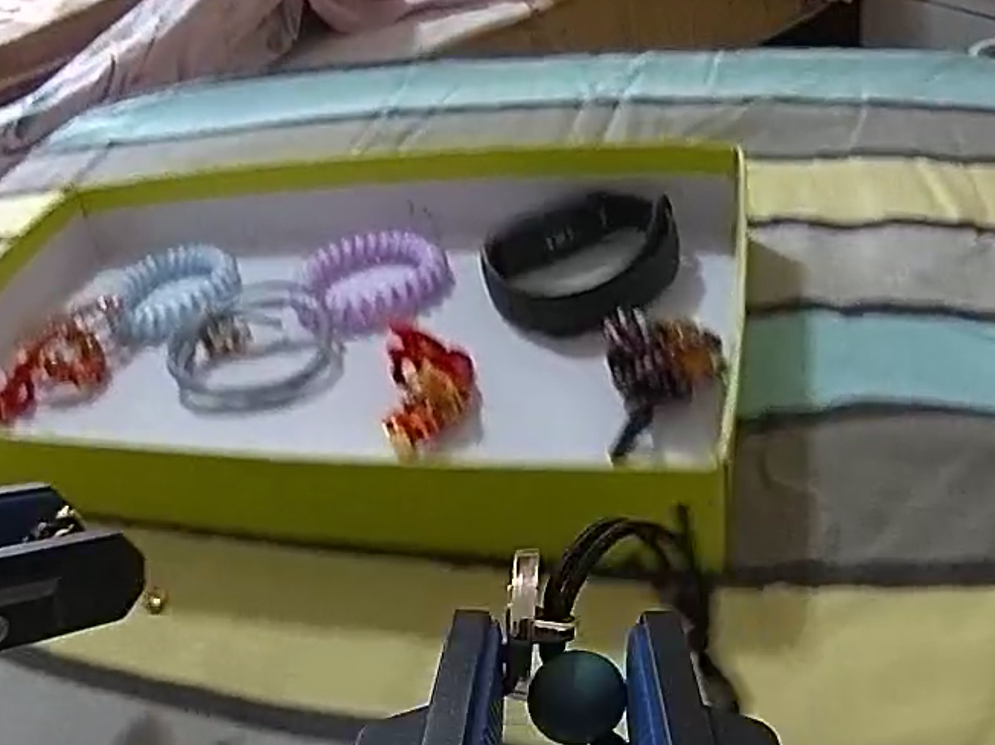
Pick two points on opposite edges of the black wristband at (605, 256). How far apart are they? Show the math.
Real size: about 6.2 cm
Opposite edges: (490, 300), (676, 230)
Size in the image = sqrt((676 - 490)^2 + (300 - 230)^2) = 199 px
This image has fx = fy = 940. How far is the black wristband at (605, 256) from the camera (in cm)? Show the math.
Distance = focal length * real size / size in the image = 940 * 6.2 / 199 = 29.3 cm
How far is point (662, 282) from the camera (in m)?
0.287
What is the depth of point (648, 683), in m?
0.105
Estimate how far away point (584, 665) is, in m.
0.122
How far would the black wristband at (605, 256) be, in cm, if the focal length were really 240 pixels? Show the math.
Distance = focal length * real size / size in the image = 240 * 6.2 / 199 = 7.5 cm
